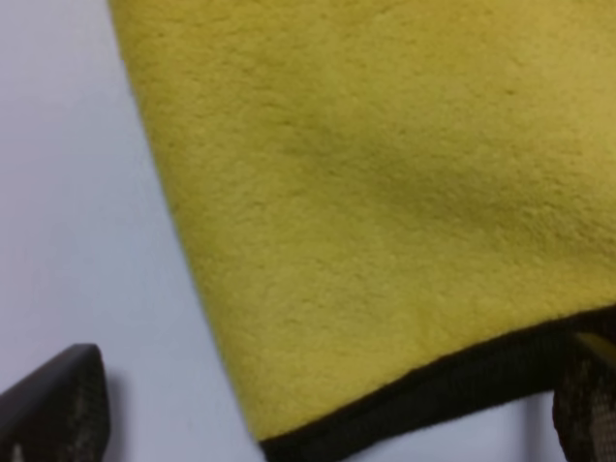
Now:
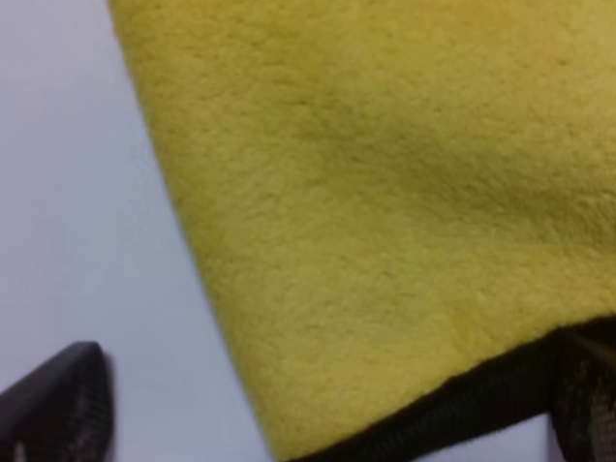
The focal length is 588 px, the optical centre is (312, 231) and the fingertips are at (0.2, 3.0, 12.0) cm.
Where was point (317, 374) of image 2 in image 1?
[293, 362]
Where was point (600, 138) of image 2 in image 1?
[540, 159]
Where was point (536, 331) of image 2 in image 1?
[490, 331]
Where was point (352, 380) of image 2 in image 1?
[324, 368]
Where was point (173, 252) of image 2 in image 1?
[168, 258]
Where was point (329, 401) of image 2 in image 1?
[303, 386]
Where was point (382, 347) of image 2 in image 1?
[352, 341]
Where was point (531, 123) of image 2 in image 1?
[481, 145]
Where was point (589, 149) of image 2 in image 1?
[530, 168]
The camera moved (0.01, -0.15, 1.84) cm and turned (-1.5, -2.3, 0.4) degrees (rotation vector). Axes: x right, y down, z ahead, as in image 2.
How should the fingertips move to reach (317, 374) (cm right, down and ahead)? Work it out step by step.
Match in image 1: (293, 362)
Lens distortion: small
Without the rotation = (293, 362) rotated by (1.5, 2.3, -0.4) degrees = (318, 346)
Shift in y = 346 - 374 = -28 px
Pixels from centre = 346 - 231 = 115 px
Depth = (focal length * move down - pixels from centre * move ahead) / shift = (588 * (-0.15) - 115 * 1.84) / (-28) = (-88.2 - 211.6) / (-28) = -299.8 / (-28) = 10.7 cm
Right of the camera = (x - centre x) * depth / focal length = (317 - 312) * 10.7 / 588 = 0.1 cm
Down from the camera = (y - centre y) * depth / focal length = (374 - 231) * 10.7 / 588 = 2.6 cm
From the fingertips = (right, down, depth) - fingertips = (0.1, 2.6, 10.7) - (0.2, 3.0, 12.0) = (-0.1, -0.4, -1.3) cm
Between the fingers? yes
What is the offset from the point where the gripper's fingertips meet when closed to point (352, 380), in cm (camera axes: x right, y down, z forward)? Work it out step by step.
Match in image 1: (324, 368)
Lens distortion: small
Without the rotation = (324, 368) rotated by (1.5, 2.3, -0.4) degrees = (348, 352)
Shift in y = 352 - 380 = -28 px
Pixels from centre = 352 - 231 = 121 px
Depth = (focal length * move down - pixels from centre * move ahead) / shift = (588 * (-0.15) - 121 * 1.84) / (-28) = (-88.2 - 222.64) / (-28) = -310.84 / (-28) = 11.1 cm
Right of the camera = (x - centre x) * depth / focal length = (352 - 312) * 11.1 / 588 = 0.8 cm
Down from the camera = (y - centre y) * depth / focal length = (380 - 231) * 11.1 / 588 = 2.8 cm
From the fingertips = (right, down, depth) - fingertips = (0.8, 2.8, 11.1) - (0.2, 3.0, 12.0) = (0.6, -0.2, -0.9) cm
Between the fingers? yes
